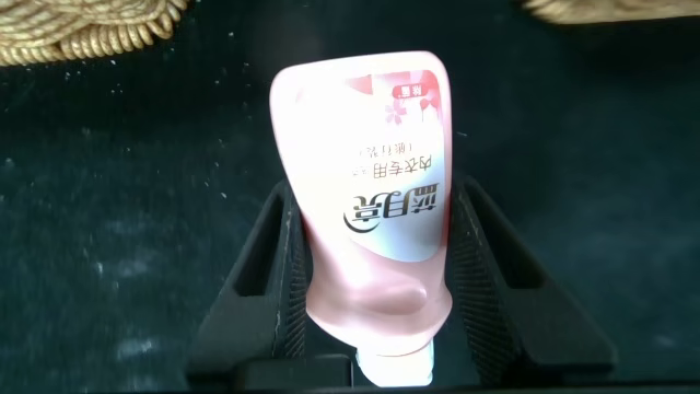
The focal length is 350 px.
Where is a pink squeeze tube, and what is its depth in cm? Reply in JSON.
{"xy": [361, 107], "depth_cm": 9.4}
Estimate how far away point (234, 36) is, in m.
0.120
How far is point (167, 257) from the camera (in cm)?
13.2
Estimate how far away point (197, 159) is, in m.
0.126
